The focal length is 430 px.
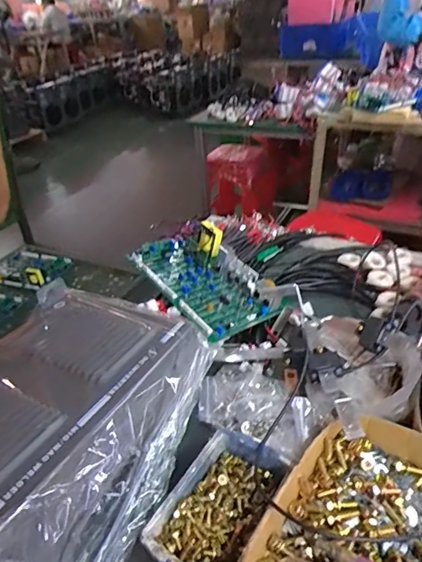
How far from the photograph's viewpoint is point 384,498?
41.9cm

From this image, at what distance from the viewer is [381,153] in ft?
6.69

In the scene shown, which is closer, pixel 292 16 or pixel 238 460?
pixel 238 460

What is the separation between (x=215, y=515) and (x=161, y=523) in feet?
0.17

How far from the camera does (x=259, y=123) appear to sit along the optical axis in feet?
5.73

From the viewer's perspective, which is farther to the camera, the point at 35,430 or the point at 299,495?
the point at 299,495

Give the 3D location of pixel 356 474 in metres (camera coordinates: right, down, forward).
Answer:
(0.147, 0.196, 0.435)

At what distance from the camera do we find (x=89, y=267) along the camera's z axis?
1.41 metres

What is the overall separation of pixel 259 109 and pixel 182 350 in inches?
59.86

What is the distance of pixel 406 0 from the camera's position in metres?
1.73

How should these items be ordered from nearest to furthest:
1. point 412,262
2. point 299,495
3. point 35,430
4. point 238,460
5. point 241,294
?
point 35,430, point 299,495, point 238,460, point 241,294, point 412,262

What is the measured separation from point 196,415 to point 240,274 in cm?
26.0

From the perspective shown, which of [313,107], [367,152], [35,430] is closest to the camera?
[35,430]

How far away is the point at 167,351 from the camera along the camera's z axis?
44.6 cm

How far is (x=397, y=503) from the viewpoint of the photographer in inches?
16.37

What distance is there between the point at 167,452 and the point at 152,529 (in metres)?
0.07

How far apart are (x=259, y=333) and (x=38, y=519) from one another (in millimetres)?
389

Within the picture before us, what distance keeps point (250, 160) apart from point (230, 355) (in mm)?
1760

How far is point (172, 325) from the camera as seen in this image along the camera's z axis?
47.6 centimetres

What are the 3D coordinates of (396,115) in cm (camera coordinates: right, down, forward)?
(61.0, -54.6, 142.0)

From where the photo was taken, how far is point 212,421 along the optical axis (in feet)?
1.73

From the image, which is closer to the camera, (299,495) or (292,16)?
(299,495)

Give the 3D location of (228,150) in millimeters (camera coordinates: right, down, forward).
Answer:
(85, -652, 2146)
